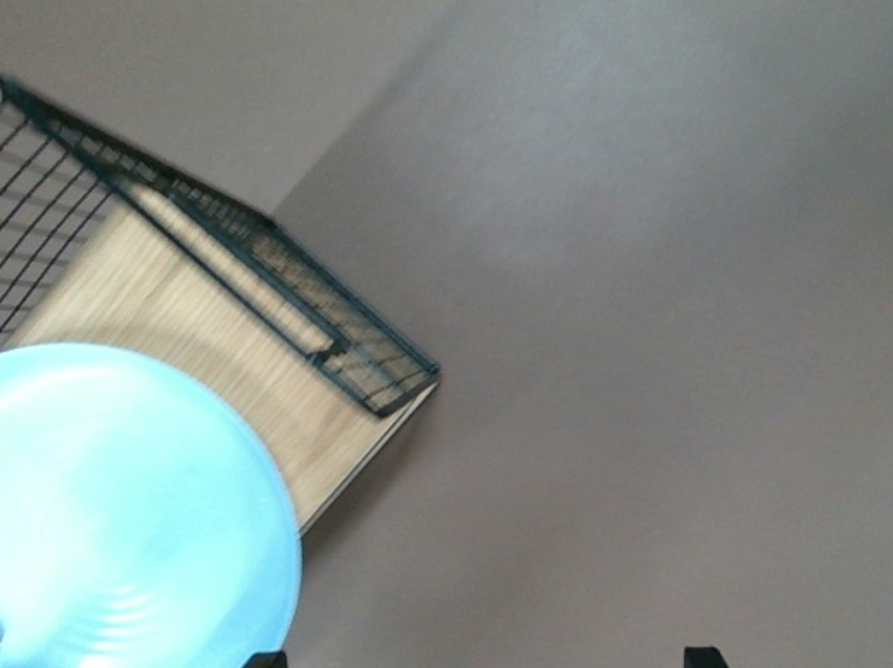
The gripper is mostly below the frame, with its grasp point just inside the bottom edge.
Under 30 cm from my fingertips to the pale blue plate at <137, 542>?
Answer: Yes
